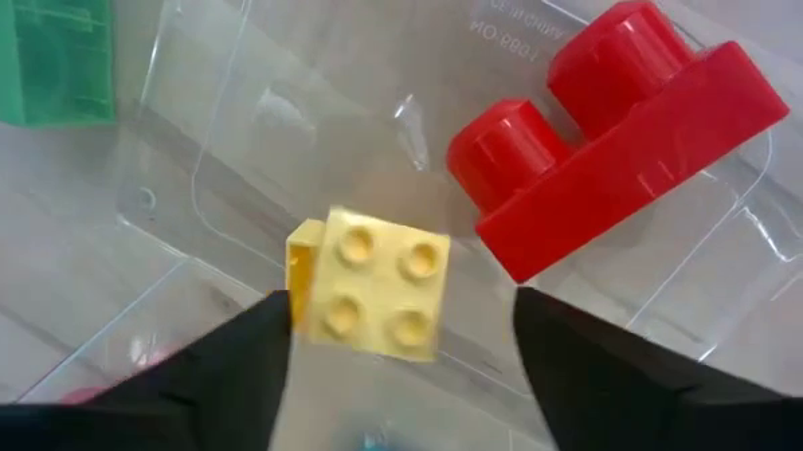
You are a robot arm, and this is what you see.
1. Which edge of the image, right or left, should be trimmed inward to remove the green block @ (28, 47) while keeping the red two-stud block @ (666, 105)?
left
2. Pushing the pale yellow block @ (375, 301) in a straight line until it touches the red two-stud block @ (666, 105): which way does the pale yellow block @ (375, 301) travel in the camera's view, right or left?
right
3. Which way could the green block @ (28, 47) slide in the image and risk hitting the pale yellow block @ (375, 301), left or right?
right
